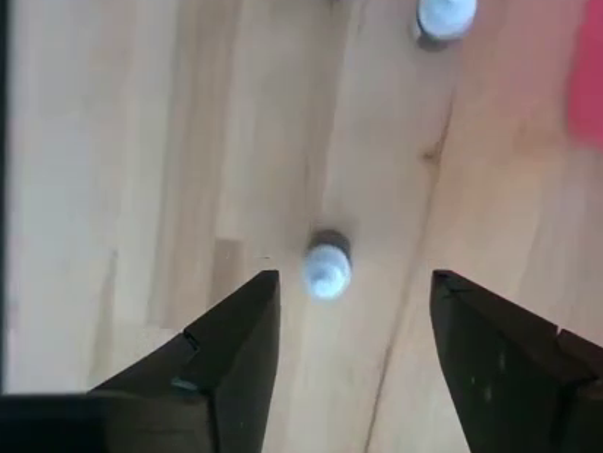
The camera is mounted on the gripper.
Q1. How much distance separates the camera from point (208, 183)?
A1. It's roughly 20.5 centimeters from the lens.

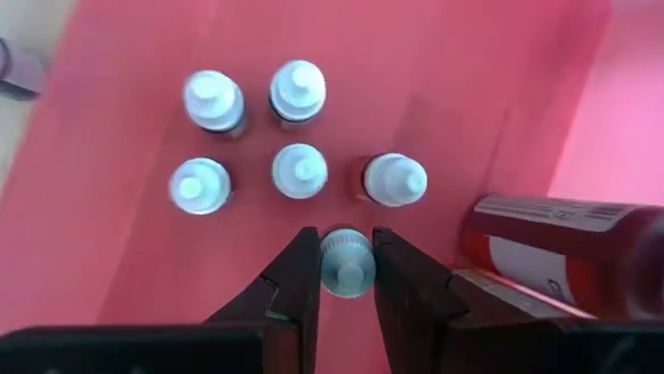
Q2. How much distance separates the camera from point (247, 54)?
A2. It's roughly 14.8 centimeters from the lens.

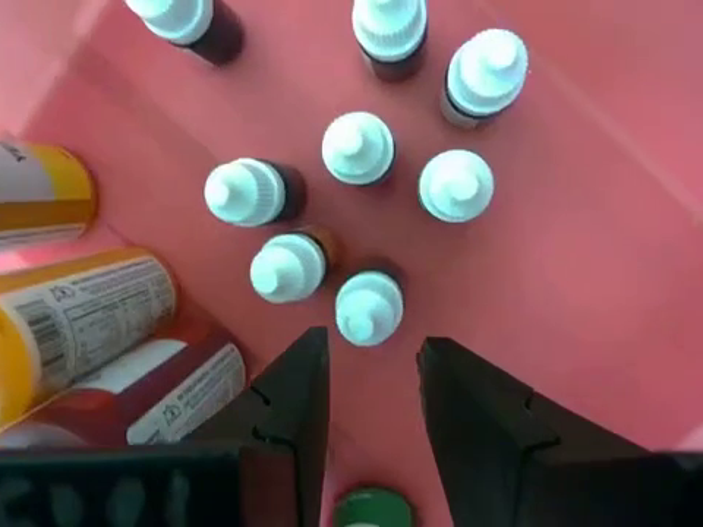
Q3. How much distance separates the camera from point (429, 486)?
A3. It's roughly 16.7 centimeters from the lens.

